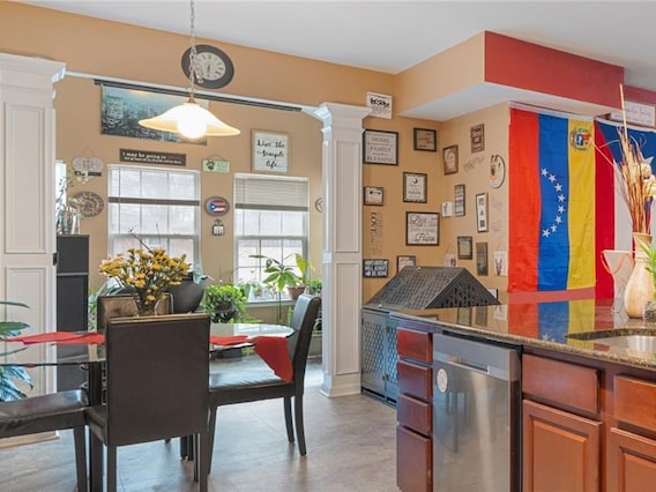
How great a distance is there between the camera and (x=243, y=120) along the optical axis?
260 inches

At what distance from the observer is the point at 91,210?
5.93 m

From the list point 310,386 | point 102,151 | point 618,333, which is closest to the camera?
point 618,333

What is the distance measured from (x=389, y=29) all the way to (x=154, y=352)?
2.77 meters

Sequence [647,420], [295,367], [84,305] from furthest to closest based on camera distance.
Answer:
[84,305]
[295,367]
[647,420]

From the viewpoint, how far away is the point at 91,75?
3.52 meters

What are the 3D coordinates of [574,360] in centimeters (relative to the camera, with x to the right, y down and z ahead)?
(81, 38, 171)

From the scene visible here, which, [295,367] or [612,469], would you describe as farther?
[295,367]

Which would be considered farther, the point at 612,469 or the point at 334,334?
the point at 334,334

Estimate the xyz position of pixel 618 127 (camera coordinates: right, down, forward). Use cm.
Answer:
(251, -102, 452)

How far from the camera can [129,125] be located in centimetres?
607

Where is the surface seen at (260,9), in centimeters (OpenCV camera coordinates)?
(-44, -154, 335)

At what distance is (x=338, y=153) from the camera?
4332mm

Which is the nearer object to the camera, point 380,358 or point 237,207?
point 380,358

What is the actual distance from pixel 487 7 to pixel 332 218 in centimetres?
191

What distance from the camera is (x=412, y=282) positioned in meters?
4.21

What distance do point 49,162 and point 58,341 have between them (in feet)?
4.20

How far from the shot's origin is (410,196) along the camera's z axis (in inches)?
186

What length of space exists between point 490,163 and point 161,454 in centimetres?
332

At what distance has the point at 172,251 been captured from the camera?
6503 mm

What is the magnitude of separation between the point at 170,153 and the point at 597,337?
5395 mm

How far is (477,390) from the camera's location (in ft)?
6.66

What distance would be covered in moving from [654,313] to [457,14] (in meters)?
2.29
